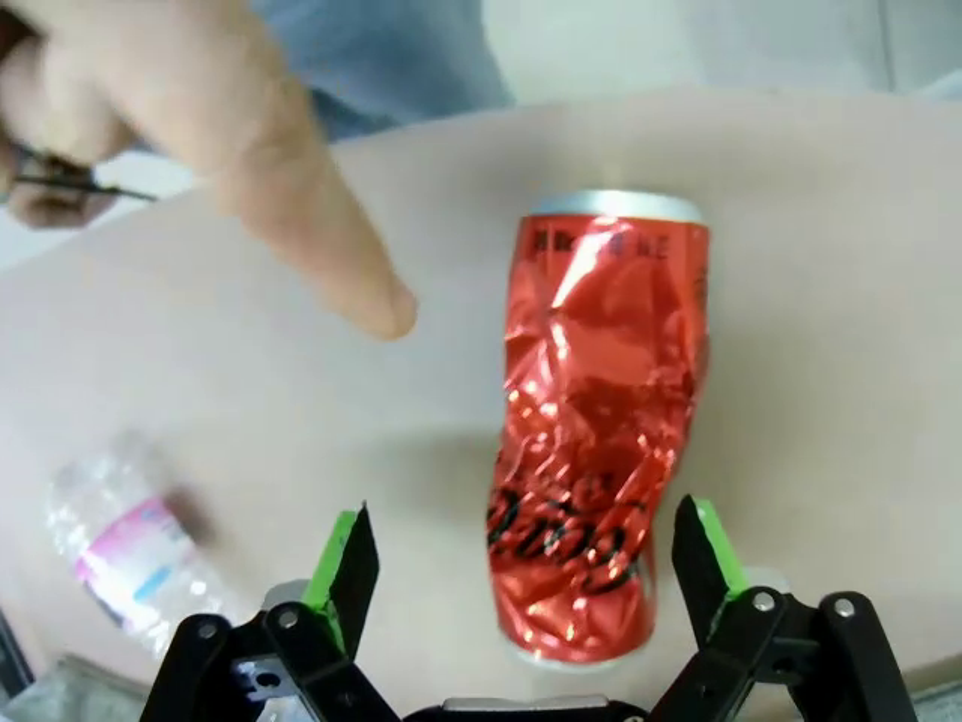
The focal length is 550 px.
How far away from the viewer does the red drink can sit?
About 13.2 cm.
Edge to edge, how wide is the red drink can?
About 4.7 cm.
